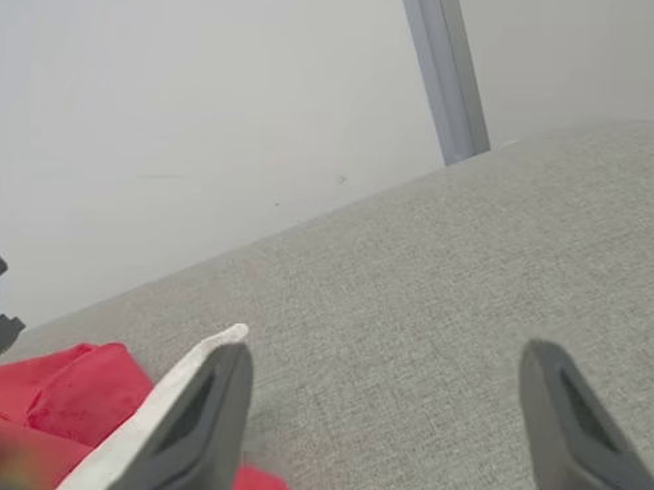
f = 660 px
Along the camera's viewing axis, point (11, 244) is 564 millimetres out.
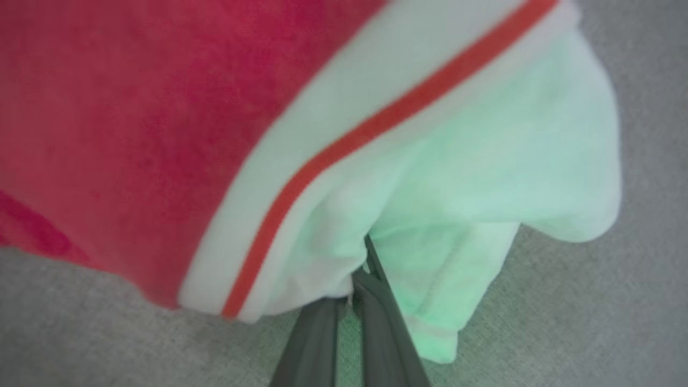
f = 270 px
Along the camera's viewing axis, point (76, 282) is 79 millimetres out.
